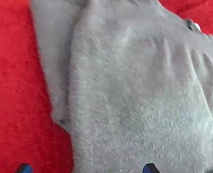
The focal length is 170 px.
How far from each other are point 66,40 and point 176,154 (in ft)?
0.544

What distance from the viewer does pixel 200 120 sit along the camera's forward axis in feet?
0.608

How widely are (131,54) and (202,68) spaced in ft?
0.409

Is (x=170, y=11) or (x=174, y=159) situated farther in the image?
(x=170, y=11)

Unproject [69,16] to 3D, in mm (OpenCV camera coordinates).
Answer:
(-39, -81, 174)

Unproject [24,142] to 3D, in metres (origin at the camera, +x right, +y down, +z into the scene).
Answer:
(-0.070, 0.046, 0.123)

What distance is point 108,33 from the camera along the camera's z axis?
188 millimetres

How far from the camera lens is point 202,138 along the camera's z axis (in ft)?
0.589

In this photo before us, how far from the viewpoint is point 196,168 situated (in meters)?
0.163

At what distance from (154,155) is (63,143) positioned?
0.087 metres

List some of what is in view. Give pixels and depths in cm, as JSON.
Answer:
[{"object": "red cover", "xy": [0, 104], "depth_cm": 12.8}]

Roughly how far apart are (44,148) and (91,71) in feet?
0.262

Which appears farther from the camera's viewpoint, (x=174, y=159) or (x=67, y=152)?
(x=174, y=159)

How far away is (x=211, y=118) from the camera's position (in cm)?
19.7

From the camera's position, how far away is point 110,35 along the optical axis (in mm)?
187

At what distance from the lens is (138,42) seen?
0.664 feet

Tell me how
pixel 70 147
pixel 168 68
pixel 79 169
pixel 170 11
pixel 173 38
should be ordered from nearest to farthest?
1. pixel 79 169
2. pixel 70 147
3. pixel 168 68
4. pixel 173 38
5. pixel 170 11

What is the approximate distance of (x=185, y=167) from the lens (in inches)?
6.17
